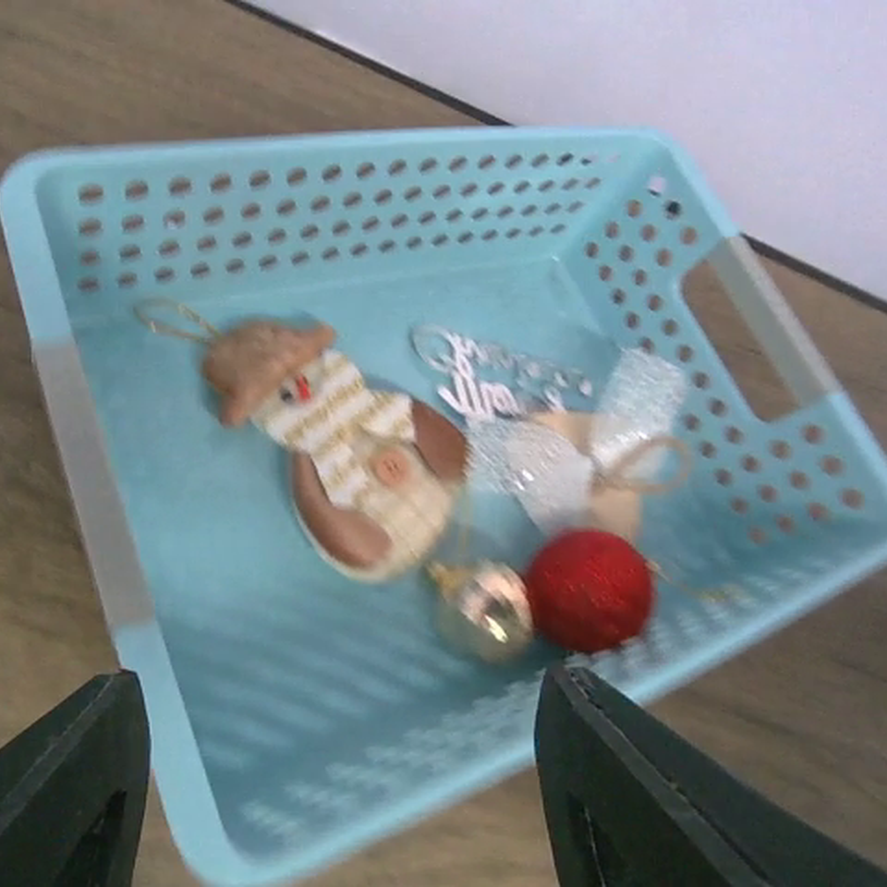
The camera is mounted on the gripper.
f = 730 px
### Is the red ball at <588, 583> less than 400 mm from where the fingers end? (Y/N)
Y

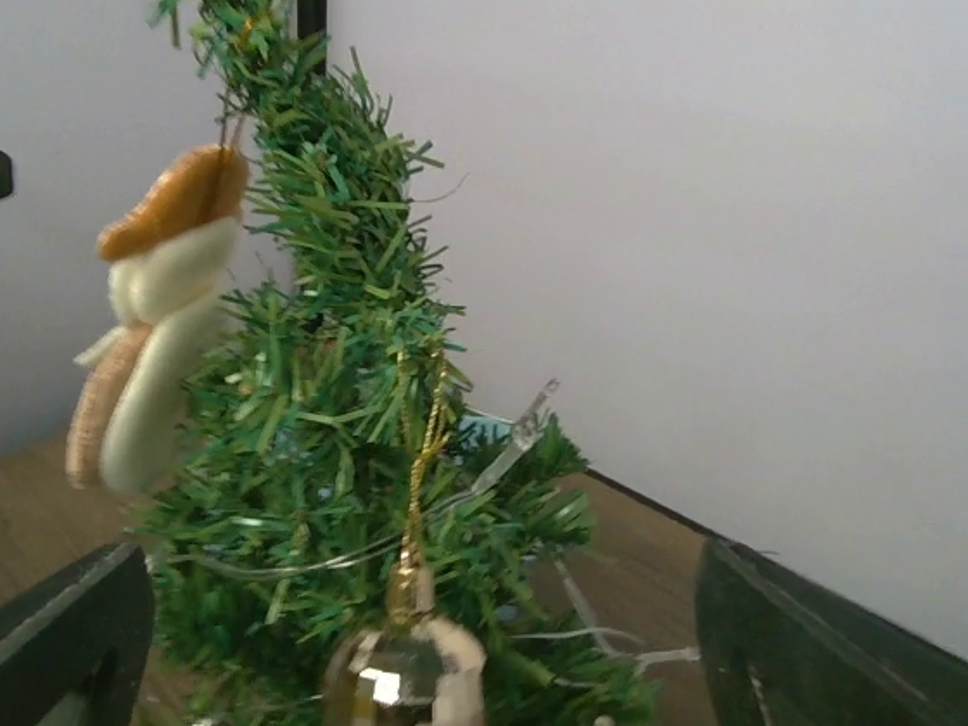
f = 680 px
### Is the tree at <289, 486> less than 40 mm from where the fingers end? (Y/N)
N

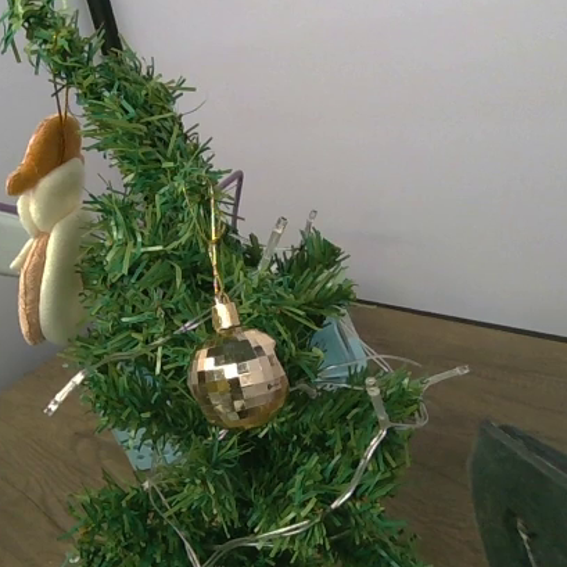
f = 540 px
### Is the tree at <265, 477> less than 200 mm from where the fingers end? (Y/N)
Y

